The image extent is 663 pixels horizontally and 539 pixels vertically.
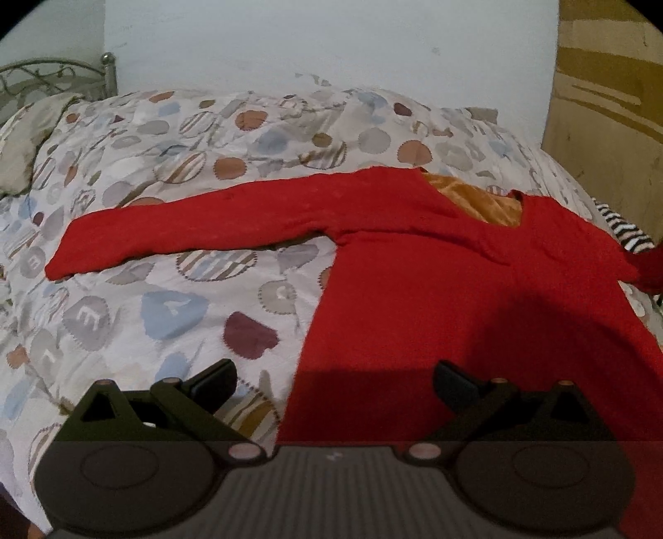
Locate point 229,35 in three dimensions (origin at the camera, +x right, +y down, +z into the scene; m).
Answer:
(-0.490, -1.172, 1.002)

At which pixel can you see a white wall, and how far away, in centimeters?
(332, 42), 102.6 centimeters

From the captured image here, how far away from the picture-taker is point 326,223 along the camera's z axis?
328 mm

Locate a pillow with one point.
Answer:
[25, 145]

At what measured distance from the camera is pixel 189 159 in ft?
1.331

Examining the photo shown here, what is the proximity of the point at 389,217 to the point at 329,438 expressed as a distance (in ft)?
0.786

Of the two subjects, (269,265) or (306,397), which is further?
(269,265)

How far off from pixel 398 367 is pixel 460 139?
51.2 cm

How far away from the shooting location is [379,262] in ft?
0.929

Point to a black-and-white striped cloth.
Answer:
(626,228)

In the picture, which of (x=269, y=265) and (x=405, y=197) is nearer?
(x=269, y=265)

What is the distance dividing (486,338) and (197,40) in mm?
1659

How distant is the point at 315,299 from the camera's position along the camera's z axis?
25.9 centimetres

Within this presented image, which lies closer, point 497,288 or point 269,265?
point 497,288

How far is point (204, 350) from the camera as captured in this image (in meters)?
0.218

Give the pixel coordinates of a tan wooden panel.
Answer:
(609,104)

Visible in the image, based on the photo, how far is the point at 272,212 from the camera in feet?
1.133

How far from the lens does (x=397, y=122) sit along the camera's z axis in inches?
20.25

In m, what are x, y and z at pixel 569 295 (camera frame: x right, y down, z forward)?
(0.248, 0.008, 0.256)

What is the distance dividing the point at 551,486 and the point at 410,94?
1461mm

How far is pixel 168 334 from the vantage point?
0.224 m

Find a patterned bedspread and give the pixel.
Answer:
(145, 324)
